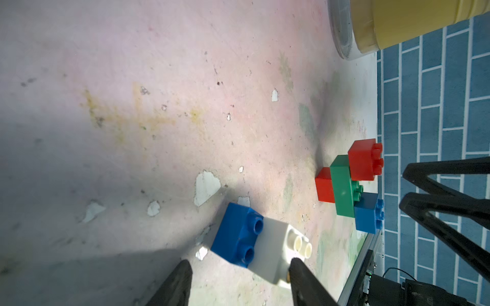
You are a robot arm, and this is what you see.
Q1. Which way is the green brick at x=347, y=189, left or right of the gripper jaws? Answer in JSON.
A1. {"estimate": "right"}

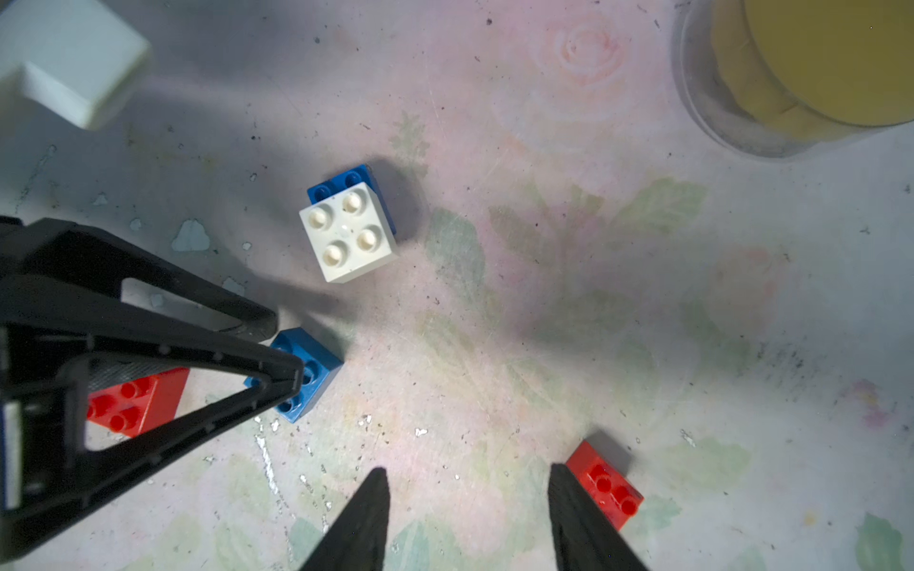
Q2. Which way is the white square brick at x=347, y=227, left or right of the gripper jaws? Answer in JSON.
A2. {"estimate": "left"}

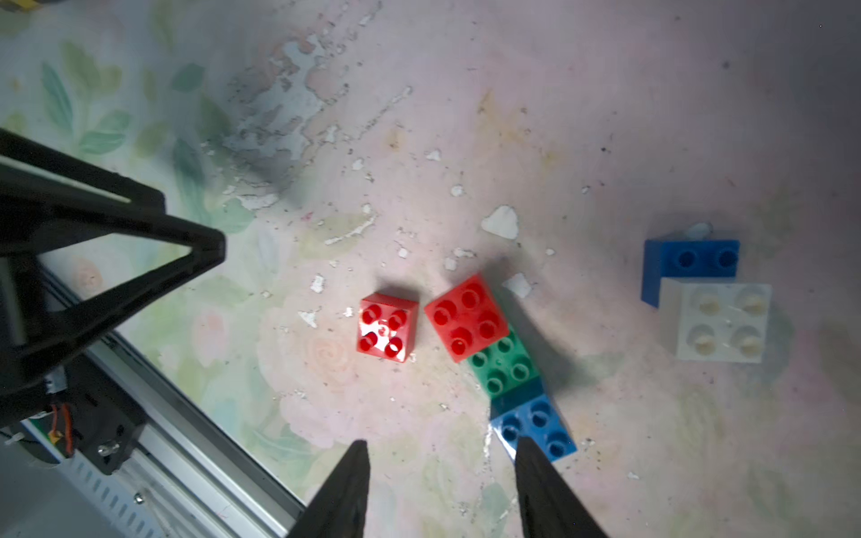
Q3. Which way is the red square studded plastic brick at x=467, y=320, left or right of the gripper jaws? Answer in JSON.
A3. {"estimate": "right"}

